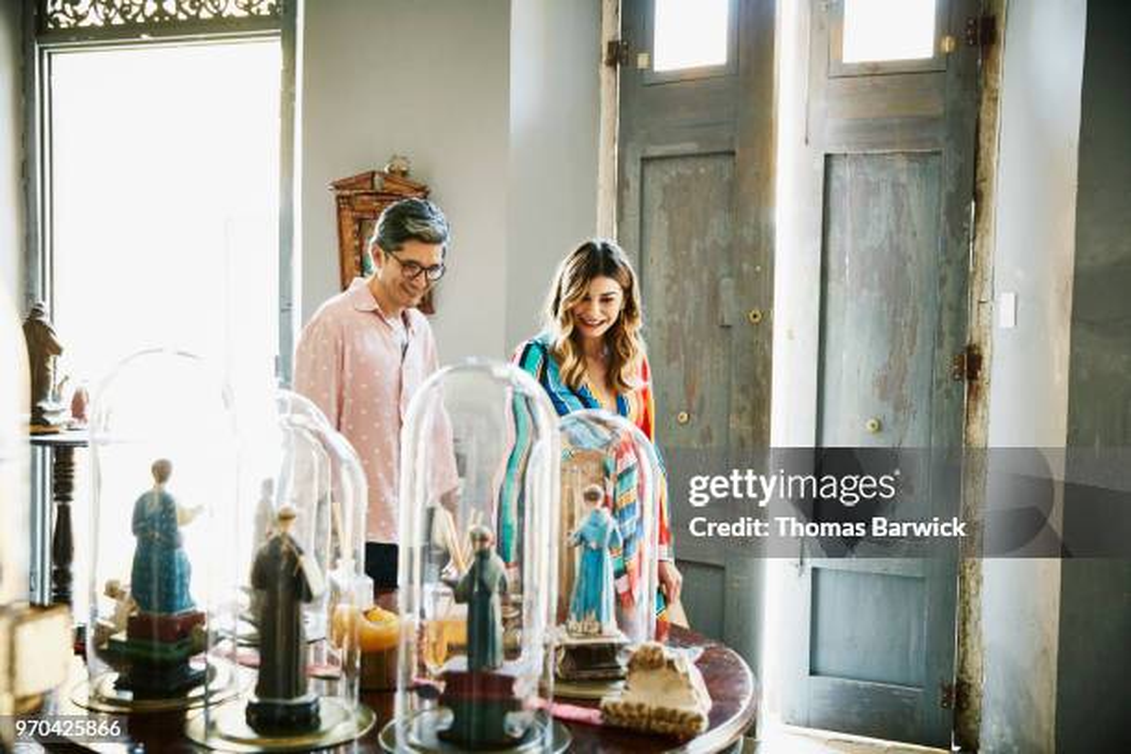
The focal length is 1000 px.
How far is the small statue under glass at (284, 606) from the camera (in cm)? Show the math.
Edge pixels: (284, 507), (284, 734)
Real size ≈ 29.7 cm
Size in the image = 734 - 507 = 227 px
Depth = focal length × real size / size in the image = 1000 × 29.7 / 227 = 130.8 cm
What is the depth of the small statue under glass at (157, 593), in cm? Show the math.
Edge pixels: (157, 459), (157, 699)
Real size ≈ 35.8 cm
Size in the image = 699 - 459 = 240 px
Depth = focal length × real size / size in the image = 1000 × 35.8 / 240 = 149.2 cm
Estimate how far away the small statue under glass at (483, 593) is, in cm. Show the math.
Edge pixels: (483, 527), (483, 749)
Real size ≈ 28.7 cm
Size in the image = 749 - 527 = 222 px
Depth = focal length × real size / size in the image = 1000 × 28.7 / 222 = 129.3 cm
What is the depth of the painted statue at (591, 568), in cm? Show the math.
Edge pixels: (598, 484), (592, 633)
Real size ≈ 23.7 cm
Size in the image = √((598 - 592)² + (633 - 484)²) = 149 px
Depth = focal length × real size / size in the image = 1000 × 23.7 / 149 = 159.1 cm
